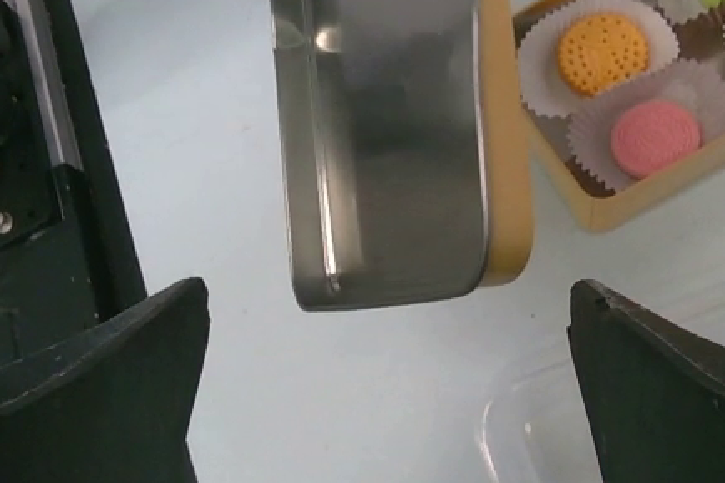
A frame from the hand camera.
Query: Hit the orange cookie near (602, 52) sideways toward the nearest side edge of the frame. Which way is that, left or right?
Result: right
Query: If the photo were read like a map with north at the top, which of the pink cookie near (657, 132) or the orange cookie near (602, 52) would be further south?
Result: the pink cookie
Query: For someone looking through this camera's viewfinder, is the pink cookie near (657, 132) on their right or left?
Result: right
